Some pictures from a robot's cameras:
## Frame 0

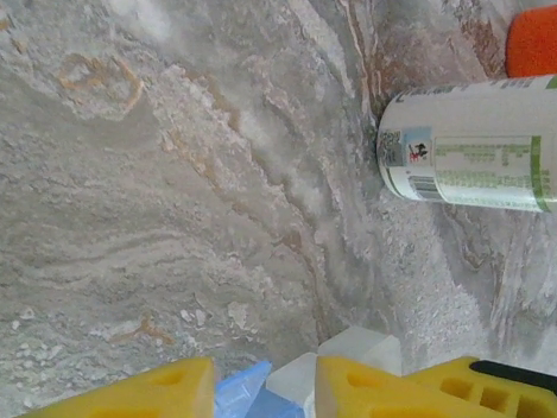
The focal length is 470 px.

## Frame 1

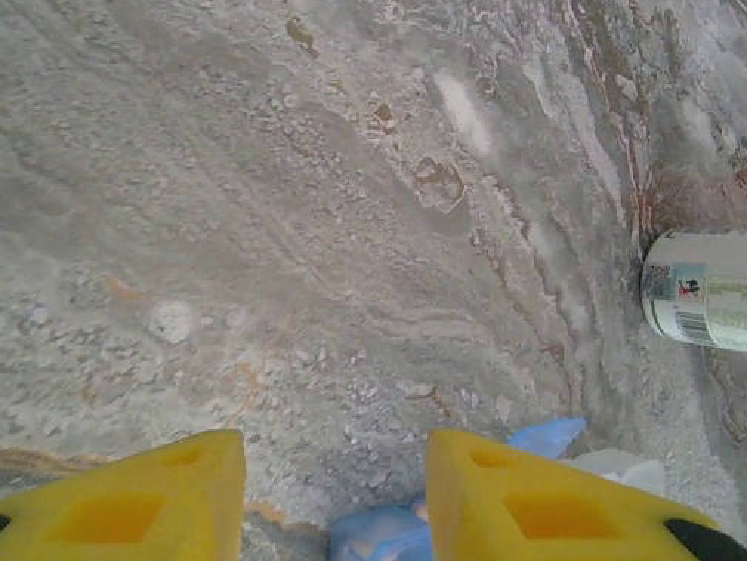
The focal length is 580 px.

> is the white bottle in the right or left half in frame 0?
right
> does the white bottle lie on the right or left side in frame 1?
right
